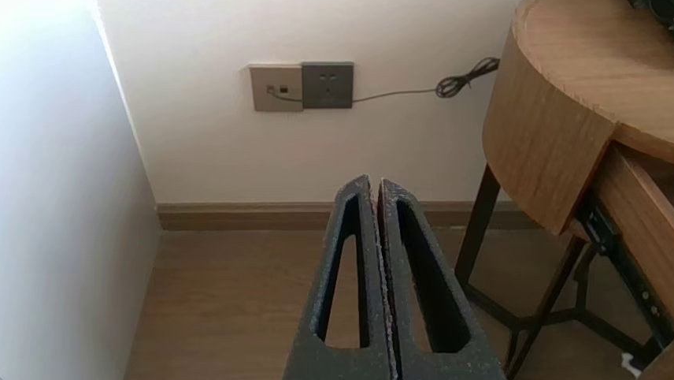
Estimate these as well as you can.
Estimate, in the real 3D scene, the distance from point (x=280, y=37) to point (x=520, y=200).

47.4 centimetres

Estimate, in the real 3D scene, the distance from point (x=293, y=276) to point (x=593, y=298).

61.4 centimetres

Estimate, in the real 3D scene, the distance from point (x=58, y=168) to point (x=9, y=229).

13.2 centimetres

